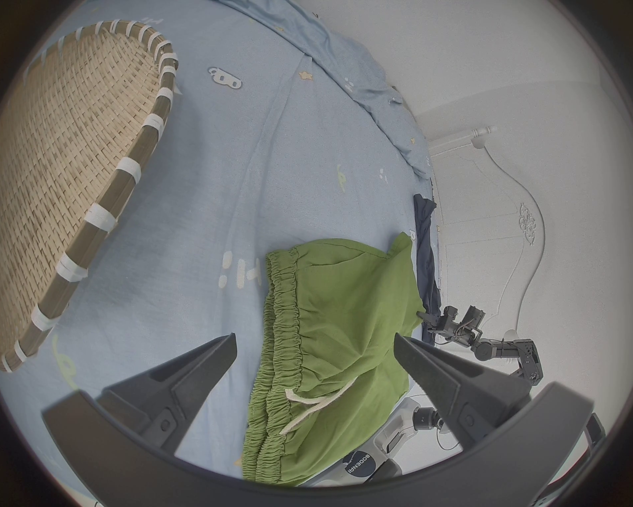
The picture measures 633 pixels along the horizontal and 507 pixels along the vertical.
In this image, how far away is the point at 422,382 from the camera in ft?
0.20

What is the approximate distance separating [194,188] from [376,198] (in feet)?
1.15

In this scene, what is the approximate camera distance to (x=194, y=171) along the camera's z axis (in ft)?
0.42

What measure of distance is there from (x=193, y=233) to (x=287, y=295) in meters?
0.10

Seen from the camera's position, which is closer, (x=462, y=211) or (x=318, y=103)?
(x=318, y=103)

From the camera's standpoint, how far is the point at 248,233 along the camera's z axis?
0.16 meters

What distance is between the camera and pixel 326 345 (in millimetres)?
175

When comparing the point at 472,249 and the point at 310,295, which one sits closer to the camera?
the point at 310,295

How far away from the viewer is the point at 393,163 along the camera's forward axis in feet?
1.62

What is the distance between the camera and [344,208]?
0.28 meters

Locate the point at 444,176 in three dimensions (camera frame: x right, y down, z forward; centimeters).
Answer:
(86.1, -52.3, 93.8)

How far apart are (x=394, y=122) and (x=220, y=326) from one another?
0.72m

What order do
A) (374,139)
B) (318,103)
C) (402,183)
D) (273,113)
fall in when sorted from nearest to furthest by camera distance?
(273,113)
(318,103)
(374,139)
(402,183)

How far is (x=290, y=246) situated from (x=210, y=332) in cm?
12.2

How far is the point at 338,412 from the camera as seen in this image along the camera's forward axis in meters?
0.19

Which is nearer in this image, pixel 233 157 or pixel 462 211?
pixel 233 157

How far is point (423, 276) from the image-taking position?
1.749 feet

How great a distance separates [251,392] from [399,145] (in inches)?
31.00

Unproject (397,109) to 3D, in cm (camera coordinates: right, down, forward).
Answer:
(30.5, -54.4, 49.5)

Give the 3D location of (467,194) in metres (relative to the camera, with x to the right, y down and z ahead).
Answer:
(0.920, -0.359, 0.812)

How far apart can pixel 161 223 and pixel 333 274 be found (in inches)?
7.49

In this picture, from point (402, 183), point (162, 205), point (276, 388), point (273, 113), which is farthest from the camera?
point (402, 183)

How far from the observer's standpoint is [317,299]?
7.96 inches
